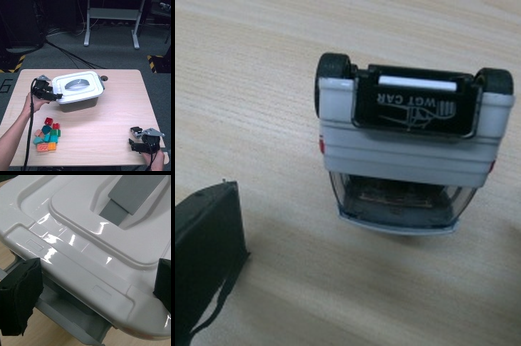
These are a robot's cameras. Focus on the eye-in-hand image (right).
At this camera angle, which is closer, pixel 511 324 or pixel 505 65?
pixel 511 324

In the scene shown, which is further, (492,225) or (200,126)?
(200,126)

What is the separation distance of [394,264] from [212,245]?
0.173 ft

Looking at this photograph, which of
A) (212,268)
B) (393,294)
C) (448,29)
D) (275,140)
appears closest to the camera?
(212,268)

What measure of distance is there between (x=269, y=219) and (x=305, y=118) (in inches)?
1.65

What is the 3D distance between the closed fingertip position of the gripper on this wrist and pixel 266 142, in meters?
0.048

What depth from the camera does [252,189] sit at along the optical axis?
11.0 centimetres

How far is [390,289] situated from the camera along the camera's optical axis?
0.306 feet

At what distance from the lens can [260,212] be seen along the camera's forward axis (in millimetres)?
106

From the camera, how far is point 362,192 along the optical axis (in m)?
0.070

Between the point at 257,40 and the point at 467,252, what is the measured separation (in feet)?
0.412

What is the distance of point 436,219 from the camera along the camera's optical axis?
6.8 cm

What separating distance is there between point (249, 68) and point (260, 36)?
0.020 m

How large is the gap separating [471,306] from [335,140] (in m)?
0.067

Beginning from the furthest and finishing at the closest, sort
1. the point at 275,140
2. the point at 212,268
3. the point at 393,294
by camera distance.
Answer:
the point at 275,140 → the point at 393,294 → the point at 212,268

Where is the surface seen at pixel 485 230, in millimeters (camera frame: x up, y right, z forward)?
(-18, 45, 100)

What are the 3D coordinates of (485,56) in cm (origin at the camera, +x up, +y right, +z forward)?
(5.1, 6.1, 13.5)

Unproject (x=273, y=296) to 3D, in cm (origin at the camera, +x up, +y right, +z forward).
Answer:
(-3.7, -2.2, 9.4)

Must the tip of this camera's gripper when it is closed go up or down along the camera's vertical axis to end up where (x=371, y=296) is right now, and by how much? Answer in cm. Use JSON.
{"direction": "down", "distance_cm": 3.0}

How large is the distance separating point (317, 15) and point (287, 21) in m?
0.014

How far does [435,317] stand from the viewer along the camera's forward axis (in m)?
0.089

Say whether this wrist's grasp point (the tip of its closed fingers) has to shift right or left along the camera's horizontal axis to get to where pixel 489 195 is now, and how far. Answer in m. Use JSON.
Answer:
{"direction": "right", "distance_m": 0.035}

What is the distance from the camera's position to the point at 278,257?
9.9 cm

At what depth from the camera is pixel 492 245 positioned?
0.319 feet

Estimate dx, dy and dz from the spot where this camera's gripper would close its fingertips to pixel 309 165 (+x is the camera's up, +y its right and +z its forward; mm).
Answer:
(9, -27, 2)

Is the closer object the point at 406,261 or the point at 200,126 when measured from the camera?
the point at 406,261

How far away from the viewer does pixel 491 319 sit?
0.289 feet
